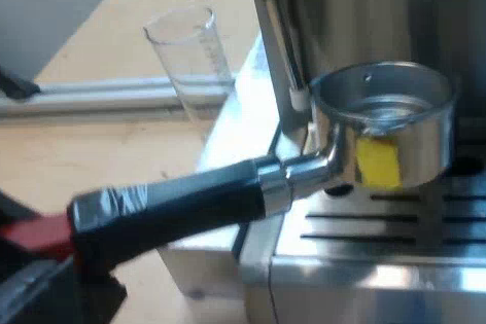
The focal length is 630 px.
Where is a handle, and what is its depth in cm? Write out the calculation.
Position in the image: (118, 223)
Endpoints: (72, 238), (261, 186)
Size in pixels = sqrt((261 - 72)^2 + (238 - 186)^2) = 196 px
Physical size ≈ 7.3 cm
Depth = focal length * physical size / size in pixels = 630 * 7.3 / 196 = 23.5 cm
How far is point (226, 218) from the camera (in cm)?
25.2
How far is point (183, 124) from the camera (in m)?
0.569
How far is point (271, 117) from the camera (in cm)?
46.1
